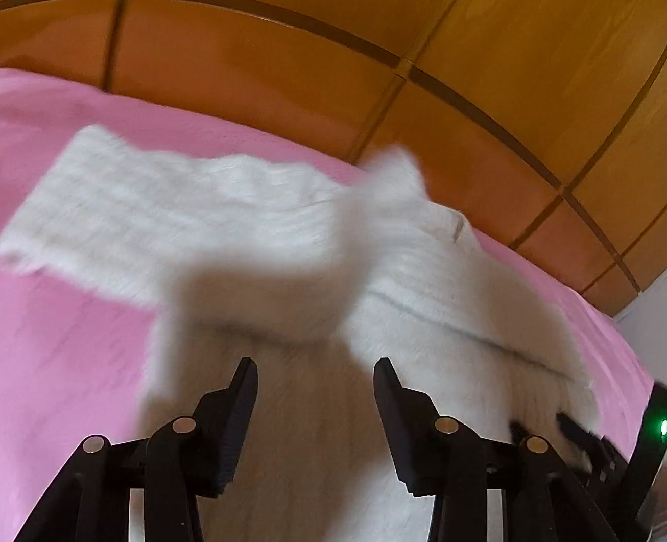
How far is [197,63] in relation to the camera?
29.9cm

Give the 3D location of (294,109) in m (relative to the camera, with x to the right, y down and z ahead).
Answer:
(-0.047, -0.208, 0.365)

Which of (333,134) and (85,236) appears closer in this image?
(85,236)

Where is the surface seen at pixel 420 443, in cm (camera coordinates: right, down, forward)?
(2.3, 4.3, 6.9)

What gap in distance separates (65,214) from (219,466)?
186 millimetres

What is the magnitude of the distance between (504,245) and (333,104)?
414 mm

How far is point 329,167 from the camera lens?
0.36 m

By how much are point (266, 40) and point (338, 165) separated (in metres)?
0.18

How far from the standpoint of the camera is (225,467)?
65 mm

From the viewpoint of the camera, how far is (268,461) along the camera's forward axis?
129 mm

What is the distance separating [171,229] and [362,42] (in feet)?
1.01

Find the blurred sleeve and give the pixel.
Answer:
(236, 234)

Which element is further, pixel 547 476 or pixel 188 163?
pixel 188 163

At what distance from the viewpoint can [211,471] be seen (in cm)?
5.9

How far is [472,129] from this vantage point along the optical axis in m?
0.39

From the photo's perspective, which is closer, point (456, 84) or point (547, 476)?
point (547, 476)

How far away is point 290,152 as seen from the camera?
0.34 meters

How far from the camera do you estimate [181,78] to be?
30.9 cm
